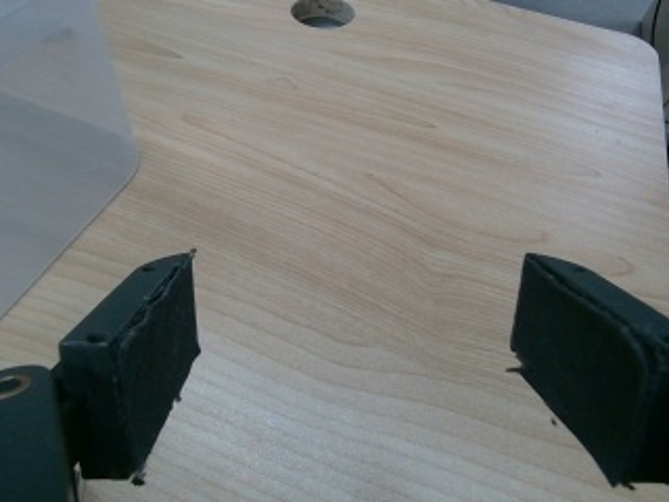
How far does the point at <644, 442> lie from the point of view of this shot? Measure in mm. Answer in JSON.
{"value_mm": 68}

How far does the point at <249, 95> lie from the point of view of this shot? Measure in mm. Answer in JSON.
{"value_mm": 285}

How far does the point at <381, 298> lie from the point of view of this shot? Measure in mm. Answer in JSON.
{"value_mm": 208}

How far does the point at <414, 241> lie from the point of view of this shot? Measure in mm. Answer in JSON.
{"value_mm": 228}

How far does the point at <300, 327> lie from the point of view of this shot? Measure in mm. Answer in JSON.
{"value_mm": 196}

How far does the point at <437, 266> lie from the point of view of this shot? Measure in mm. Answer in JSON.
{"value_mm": 221}

